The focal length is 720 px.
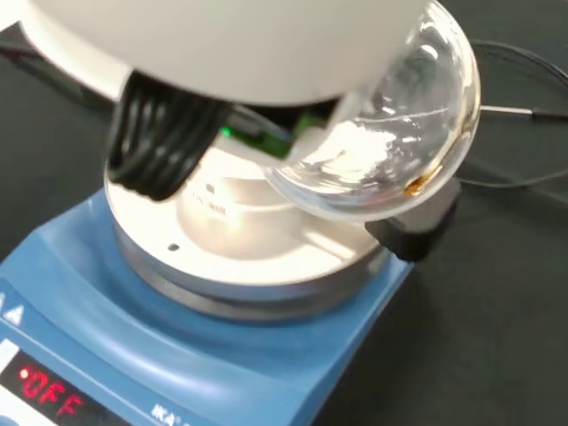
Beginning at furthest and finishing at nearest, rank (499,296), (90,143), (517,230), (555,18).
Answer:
(555,18)
(90,143)
(517,230)
(499,296)

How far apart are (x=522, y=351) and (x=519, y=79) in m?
0.265

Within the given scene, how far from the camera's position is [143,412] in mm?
294

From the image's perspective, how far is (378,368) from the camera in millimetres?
375

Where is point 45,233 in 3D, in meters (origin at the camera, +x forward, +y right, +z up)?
(0.348, -0.115, -0.010)

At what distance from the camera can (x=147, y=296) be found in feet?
1.073

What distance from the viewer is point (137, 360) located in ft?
1.002

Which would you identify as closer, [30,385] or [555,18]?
[30,385]

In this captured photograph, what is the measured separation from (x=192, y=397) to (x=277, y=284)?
58 mm

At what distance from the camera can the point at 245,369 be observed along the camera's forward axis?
0.998ft

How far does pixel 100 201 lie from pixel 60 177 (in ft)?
0.361

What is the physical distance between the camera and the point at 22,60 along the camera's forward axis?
0.556 meters

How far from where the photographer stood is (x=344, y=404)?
1.179 feet

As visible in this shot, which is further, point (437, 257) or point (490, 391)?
point (437, 257)

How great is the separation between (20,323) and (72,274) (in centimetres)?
3.1

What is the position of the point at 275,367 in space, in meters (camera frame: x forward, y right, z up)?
(0.306, -0.004, -0.066)

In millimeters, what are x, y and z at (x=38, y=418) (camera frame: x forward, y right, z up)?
(298, -102, -85)

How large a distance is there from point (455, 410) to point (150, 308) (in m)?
0.161

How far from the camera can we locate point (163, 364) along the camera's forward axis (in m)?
0.304

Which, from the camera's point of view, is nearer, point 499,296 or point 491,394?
point 491,394

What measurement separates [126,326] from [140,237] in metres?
0.039

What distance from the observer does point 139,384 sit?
300mm

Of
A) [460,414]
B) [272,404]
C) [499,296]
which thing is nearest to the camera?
[272,404]
